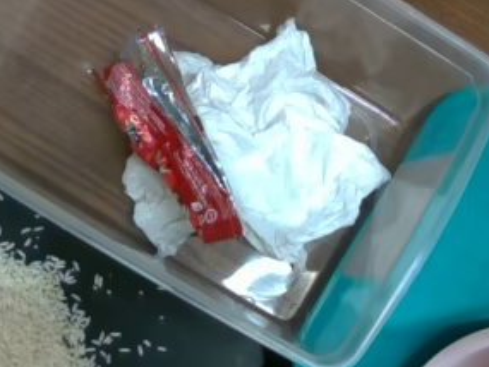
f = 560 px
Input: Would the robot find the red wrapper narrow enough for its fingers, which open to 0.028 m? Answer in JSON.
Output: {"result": false}
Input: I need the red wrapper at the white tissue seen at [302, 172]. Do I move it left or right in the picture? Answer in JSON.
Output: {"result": "right"}
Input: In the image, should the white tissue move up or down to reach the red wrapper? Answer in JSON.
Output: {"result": "up"}
